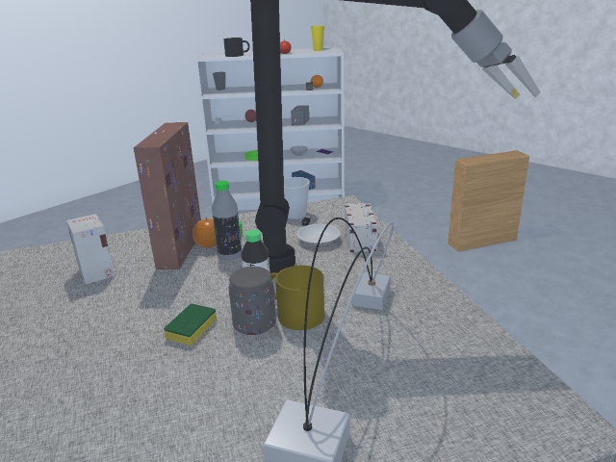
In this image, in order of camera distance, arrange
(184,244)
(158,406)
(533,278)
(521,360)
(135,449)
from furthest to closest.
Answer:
1. (533,278)
2. (184,244)
3. (521,360)
4. (158,406)
5. (135,449)

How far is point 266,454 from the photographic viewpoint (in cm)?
70.5

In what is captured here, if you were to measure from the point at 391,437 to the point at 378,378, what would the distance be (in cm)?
12.2

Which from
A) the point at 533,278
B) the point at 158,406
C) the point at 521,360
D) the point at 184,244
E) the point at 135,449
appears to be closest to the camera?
the point at 135,449

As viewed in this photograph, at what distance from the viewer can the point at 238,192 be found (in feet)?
9.444

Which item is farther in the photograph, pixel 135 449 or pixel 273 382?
pixel 273 382

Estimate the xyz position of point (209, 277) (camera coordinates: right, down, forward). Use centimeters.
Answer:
(-22.0, 10.4, 117.9)

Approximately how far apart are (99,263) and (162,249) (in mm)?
137

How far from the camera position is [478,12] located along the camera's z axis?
95.7 centimetres

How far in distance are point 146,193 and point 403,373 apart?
65.2 cm

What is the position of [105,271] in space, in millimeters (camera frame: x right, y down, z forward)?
(-453, 91, 1182)

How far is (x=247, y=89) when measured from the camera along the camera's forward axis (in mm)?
2726

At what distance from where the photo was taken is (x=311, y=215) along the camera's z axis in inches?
57.79

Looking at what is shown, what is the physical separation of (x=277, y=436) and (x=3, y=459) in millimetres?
392

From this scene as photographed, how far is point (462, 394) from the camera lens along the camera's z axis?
82.8 cm

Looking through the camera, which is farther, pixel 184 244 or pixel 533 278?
pixel 533 278

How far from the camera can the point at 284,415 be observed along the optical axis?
0.743m

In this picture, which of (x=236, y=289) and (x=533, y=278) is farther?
(x=533, y=278)

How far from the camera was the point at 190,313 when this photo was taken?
3.314 feet

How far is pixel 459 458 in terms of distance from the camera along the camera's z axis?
719 millimetres

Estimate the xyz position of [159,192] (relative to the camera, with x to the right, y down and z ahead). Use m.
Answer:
(-0.319, -0.082, 1.135)

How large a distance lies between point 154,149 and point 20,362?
47.1 cm

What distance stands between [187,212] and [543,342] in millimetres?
1404
